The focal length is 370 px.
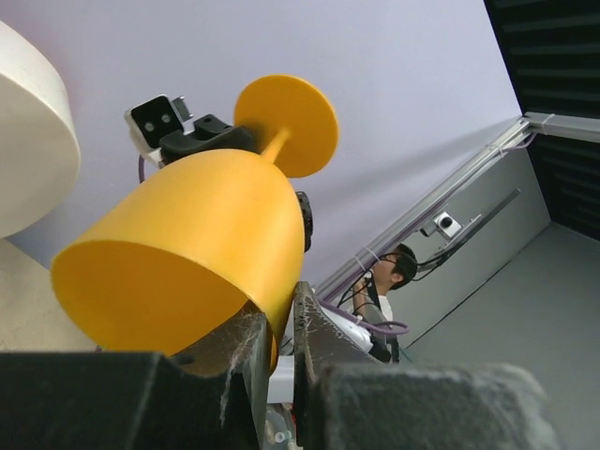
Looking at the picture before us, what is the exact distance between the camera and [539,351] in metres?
2.289

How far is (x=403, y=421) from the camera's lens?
0.097 ft

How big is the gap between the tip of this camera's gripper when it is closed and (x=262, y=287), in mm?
31

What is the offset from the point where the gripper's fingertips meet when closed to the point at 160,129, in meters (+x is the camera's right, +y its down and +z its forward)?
(-0.130, -0.119, 0.200)

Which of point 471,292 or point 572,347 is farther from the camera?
point 471,292

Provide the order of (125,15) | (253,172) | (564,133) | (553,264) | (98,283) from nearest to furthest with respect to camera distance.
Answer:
(98,283) < (253,172) < (125,15) < (564,133) < (553,264)

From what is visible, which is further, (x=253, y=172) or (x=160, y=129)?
(x=160, y=129)

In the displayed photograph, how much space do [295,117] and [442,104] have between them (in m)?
0.615

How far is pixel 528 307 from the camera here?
8.194ft

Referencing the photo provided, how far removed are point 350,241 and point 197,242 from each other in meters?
0.719

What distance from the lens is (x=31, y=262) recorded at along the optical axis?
1.934 ft

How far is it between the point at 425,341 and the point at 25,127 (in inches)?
112.91

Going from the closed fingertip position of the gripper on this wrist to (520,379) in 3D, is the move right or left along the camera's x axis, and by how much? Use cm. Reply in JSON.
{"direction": "right", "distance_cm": 2.8}

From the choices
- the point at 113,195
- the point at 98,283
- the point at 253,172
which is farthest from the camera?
the point at 113,195

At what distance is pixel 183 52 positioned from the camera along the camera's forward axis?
23.03 inches

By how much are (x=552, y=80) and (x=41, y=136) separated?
2428 millimetres

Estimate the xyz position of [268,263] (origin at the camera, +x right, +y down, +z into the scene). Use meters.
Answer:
(-0.013, 0.012, 0.127)

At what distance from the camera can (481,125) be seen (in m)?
0.788

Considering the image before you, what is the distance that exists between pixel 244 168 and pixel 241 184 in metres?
0.013

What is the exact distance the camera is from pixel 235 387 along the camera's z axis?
2.43 inches

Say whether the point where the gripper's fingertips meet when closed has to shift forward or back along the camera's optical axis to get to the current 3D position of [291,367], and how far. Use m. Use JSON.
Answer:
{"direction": "forward", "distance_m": 0.359}

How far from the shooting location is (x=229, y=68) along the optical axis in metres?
0.612

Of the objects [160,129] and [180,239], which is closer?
[180,239]

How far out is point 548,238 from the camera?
274.5 centimetres

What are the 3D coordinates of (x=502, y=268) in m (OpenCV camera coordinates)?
(1.536, 0.314, 2.818)

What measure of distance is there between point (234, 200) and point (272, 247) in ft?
0.072

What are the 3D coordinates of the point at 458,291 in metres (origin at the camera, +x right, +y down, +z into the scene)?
(1.188, 0.484, 2.798)
